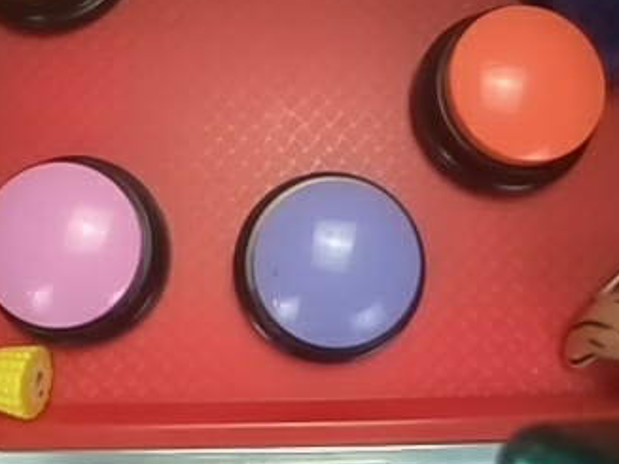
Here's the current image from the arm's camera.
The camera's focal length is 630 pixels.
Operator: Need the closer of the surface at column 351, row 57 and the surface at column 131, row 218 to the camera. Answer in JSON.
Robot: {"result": "surface at column 131, row 218"}
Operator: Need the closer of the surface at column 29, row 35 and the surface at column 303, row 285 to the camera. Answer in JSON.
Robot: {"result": "surface at column 303, row 285"}
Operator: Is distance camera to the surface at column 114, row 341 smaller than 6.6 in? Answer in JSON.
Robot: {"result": false}
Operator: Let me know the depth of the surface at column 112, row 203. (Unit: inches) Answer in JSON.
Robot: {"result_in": 10.1}
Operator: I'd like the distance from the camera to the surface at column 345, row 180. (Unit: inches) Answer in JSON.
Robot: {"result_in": 10.6}
